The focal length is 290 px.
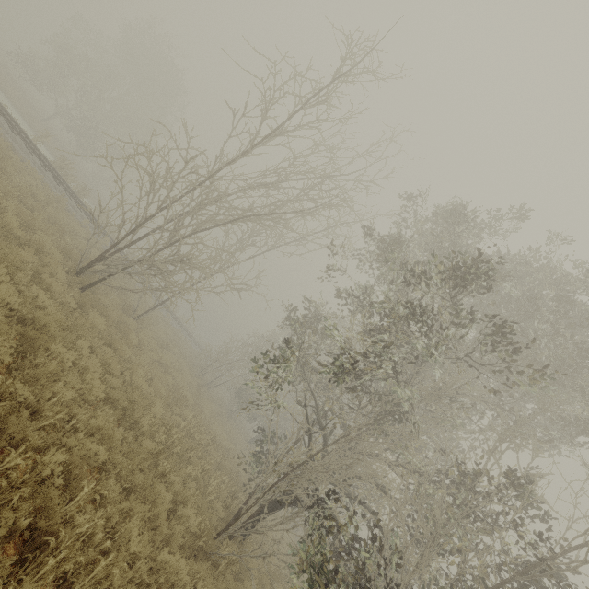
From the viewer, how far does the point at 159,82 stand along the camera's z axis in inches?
1307

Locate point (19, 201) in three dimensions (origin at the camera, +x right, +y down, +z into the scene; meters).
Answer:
(-10.21, -3.47, 10.95)

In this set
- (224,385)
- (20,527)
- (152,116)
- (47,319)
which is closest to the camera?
(20,527)

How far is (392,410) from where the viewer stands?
30.0 feet

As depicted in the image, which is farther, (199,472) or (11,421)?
(199,472)

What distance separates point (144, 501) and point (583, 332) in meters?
14.9

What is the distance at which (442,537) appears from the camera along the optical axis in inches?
270

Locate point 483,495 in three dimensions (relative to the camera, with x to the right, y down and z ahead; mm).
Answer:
(5020, 5337, 7816)

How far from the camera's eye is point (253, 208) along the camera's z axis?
13.2m

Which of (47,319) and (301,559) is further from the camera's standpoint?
(301,559)

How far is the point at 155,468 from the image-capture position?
7305 millimetres

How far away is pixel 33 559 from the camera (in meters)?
3.76

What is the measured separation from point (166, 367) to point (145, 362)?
2562 millimetres

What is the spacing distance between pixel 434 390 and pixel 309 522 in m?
5.58

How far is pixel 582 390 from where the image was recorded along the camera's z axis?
909 centimetres

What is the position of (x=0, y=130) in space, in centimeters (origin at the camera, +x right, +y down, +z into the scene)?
(-1315, -735, 1317)

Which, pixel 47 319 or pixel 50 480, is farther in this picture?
pixel 47 319

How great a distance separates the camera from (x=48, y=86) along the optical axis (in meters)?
31.2

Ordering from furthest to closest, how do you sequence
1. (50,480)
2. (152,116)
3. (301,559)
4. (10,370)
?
(152,116), (301,559), (10,370), (50,480)

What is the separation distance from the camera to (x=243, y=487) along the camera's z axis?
15094mm
